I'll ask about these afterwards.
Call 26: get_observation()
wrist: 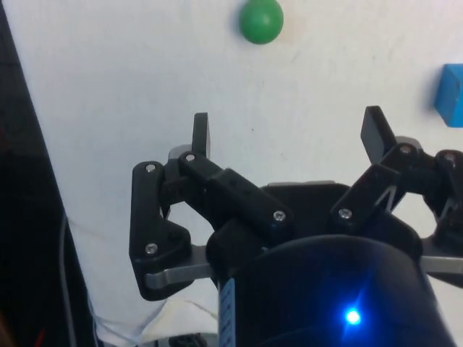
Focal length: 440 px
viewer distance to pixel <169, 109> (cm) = 52.0
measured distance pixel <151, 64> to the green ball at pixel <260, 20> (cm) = 13.9
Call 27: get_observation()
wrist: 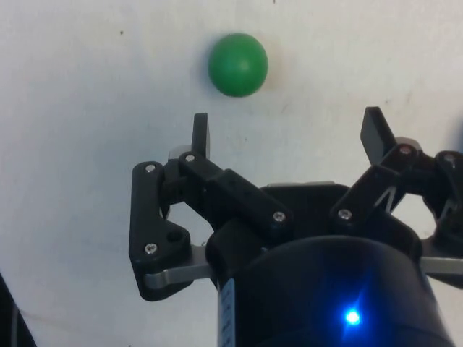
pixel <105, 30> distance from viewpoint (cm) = 32.5
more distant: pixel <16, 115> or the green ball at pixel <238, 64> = pixel <16, 115>
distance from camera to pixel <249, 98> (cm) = 35.8
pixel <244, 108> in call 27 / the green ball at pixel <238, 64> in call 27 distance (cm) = 6.8
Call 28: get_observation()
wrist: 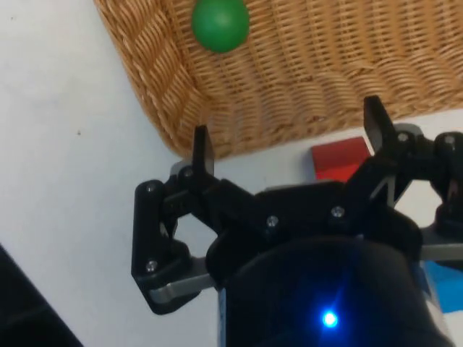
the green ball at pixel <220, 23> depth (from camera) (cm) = 31.3
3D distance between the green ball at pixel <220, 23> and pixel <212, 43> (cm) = 1.5
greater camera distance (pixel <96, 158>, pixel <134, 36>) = pixel <96, 158>
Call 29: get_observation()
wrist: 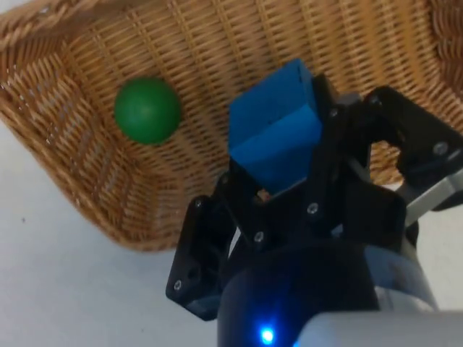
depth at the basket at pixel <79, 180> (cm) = 30.4
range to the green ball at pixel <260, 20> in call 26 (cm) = 41.2
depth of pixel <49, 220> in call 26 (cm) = 144.3
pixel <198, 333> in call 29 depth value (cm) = 50.3
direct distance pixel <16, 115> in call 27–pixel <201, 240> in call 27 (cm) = 20.6
